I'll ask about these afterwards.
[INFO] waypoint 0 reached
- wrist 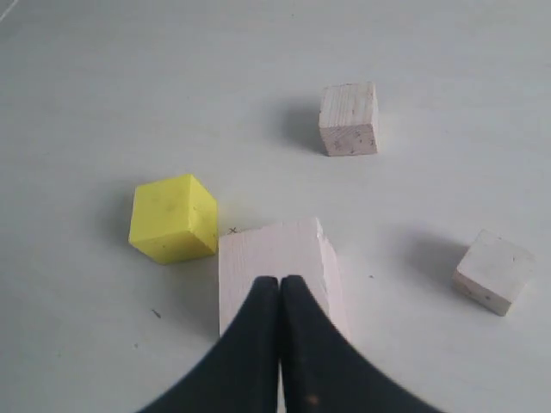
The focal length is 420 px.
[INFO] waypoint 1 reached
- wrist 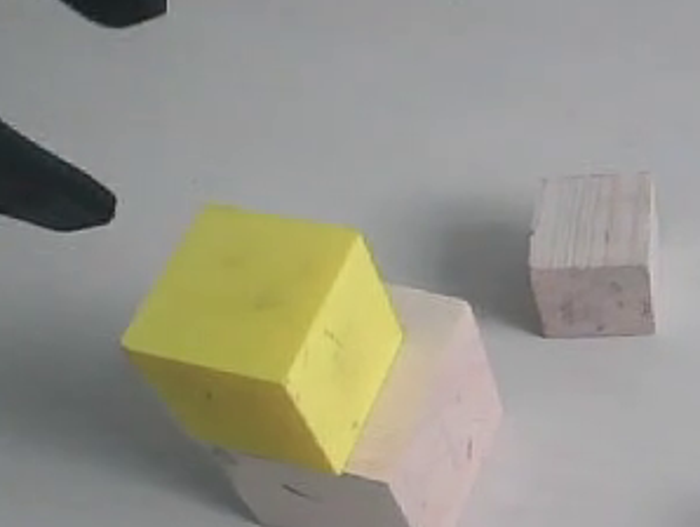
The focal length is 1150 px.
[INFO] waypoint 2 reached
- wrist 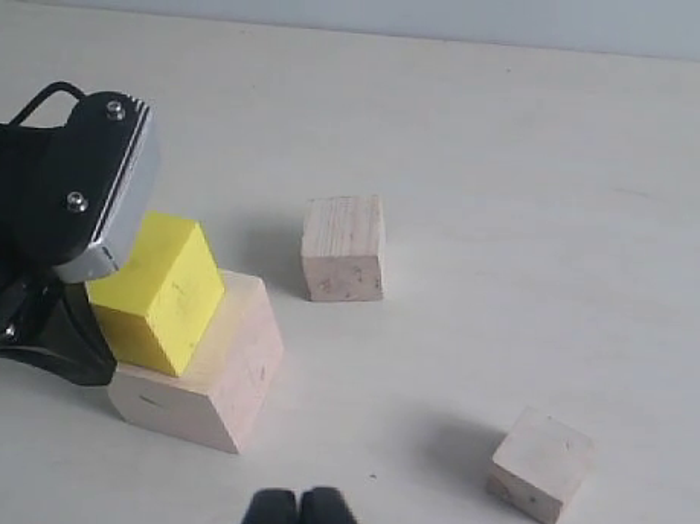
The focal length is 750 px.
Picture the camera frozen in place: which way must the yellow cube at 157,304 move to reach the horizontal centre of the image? right
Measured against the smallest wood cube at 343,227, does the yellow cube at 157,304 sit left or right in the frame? left
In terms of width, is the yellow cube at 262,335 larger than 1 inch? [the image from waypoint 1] yes
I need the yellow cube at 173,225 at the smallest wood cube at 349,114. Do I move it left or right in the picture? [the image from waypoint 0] right
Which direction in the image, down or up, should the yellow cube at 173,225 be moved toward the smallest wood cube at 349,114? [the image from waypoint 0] up
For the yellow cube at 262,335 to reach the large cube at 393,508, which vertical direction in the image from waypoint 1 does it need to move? down
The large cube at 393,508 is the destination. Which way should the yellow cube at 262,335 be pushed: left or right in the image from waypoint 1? right
